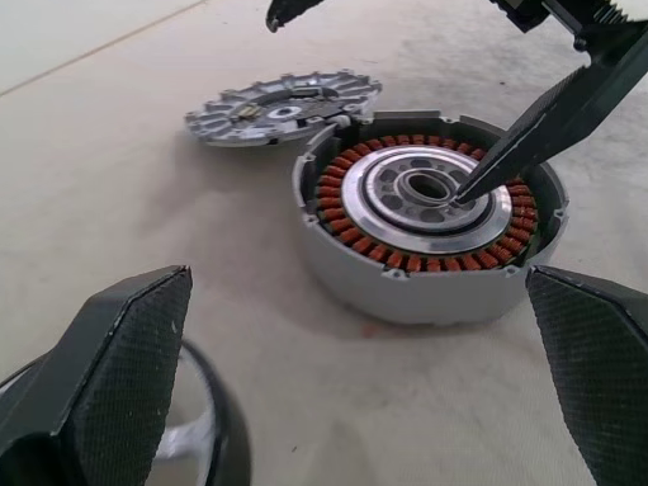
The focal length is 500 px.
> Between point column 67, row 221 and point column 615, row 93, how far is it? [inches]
7.8 inches
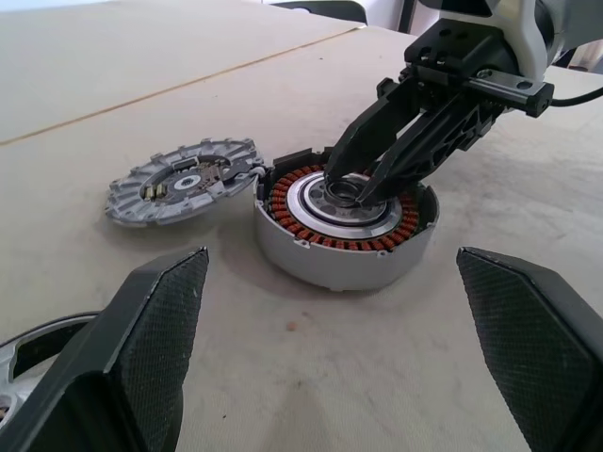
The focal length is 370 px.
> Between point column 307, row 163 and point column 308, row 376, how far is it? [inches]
4.6 inches
